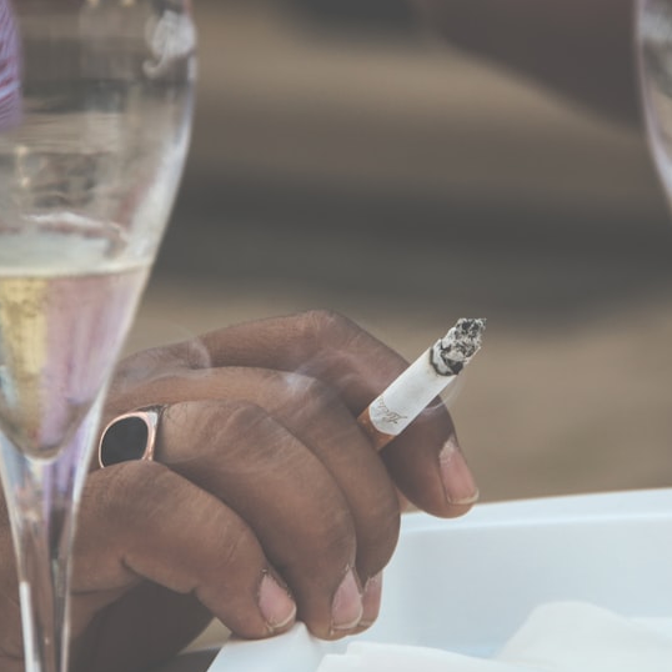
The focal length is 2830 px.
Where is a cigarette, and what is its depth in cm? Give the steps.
Position in the image: (421, 382)
Opposite edges: (370, 439), (485, 319)
Size in pixels = sqrt((485 - 370)**2 + (439 - 319)**2) = 166 px
Actual size ~ 3.7 cm
Distance from the camera = focal length * actual size / size in pixels = 2830 * 3.7 / 166 = 63.1 cm
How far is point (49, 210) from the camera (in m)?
0.505
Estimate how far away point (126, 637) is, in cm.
67.9
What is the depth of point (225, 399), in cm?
65.2
